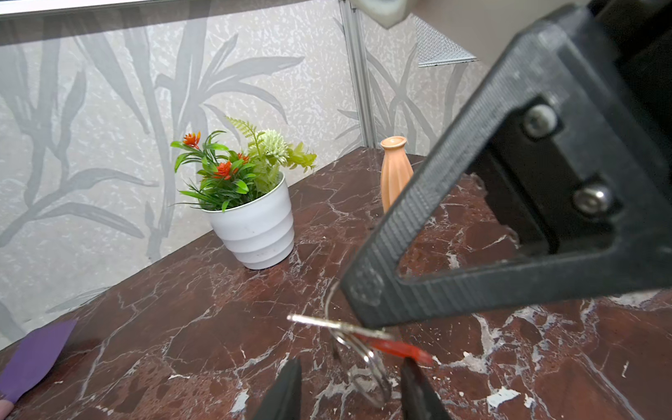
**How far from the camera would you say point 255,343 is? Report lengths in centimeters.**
It's about 33.2 cm away.

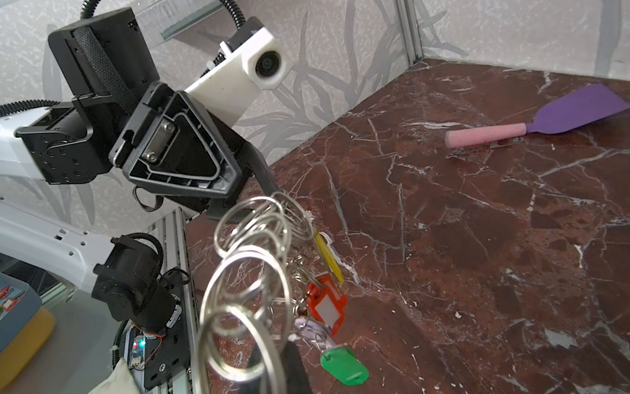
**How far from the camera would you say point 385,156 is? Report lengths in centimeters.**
It's about 58.5 cm away.

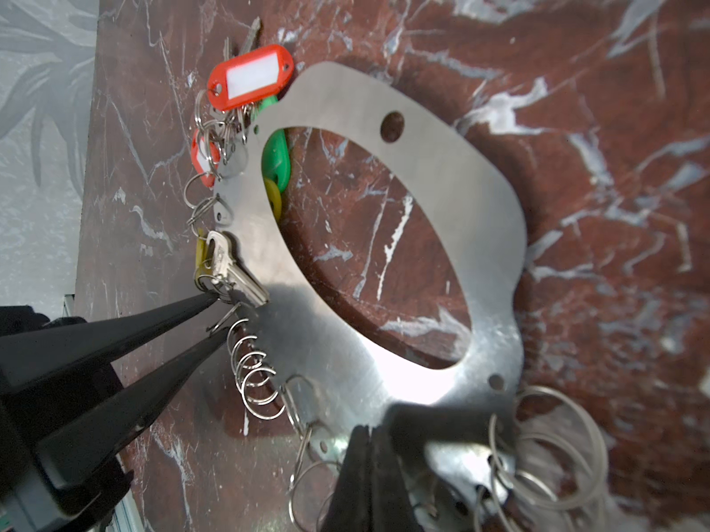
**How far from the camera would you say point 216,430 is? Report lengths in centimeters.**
It's about 18.1 cm away.

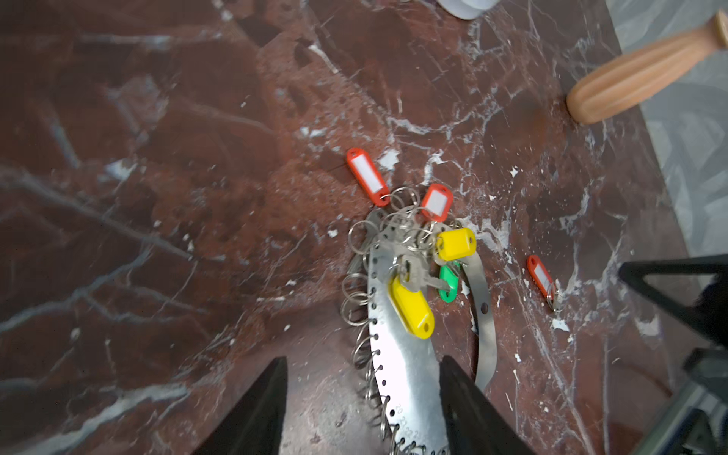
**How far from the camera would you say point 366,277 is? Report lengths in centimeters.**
It's about 18.6 cm away.

